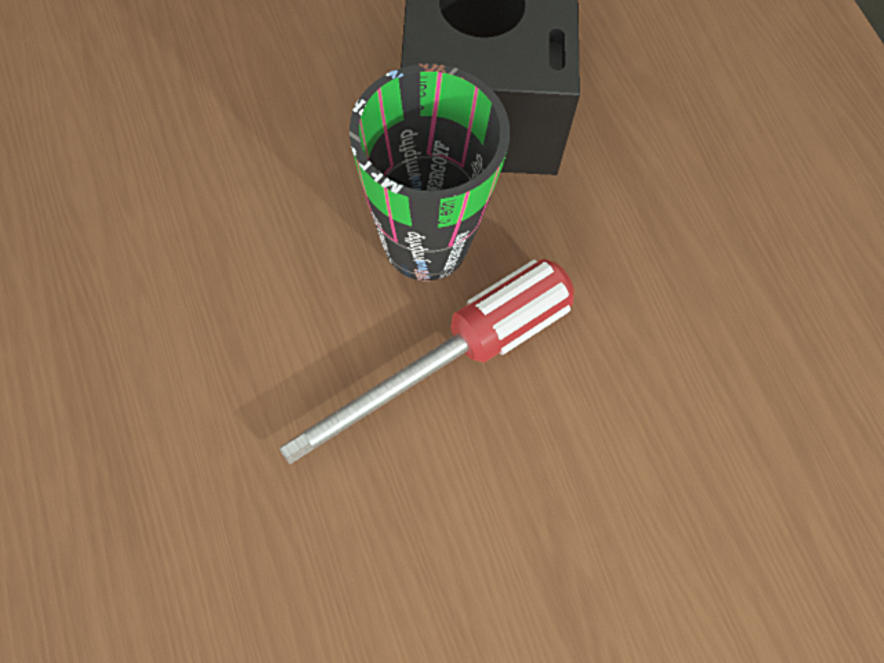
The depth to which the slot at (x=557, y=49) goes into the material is 0.7 centimeters.
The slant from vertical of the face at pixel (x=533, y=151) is 0 degrees.
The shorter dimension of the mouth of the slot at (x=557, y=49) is 0.6 centimeters.
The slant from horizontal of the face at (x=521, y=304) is 7 degrees.
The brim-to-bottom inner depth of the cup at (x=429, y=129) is 7.5 centimeters.
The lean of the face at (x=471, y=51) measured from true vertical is 90 degrees.
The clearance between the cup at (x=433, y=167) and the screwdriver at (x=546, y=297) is 1.6 centimeters.
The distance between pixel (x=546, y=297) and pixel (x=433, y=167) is 6.6 centimeters.
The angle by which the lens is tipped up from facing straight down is 22 degrees.
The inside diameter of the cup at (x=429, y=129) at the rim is 4.5 centimeters.
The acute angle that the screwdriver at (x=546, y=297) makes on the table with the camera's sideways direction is 35 degrees.
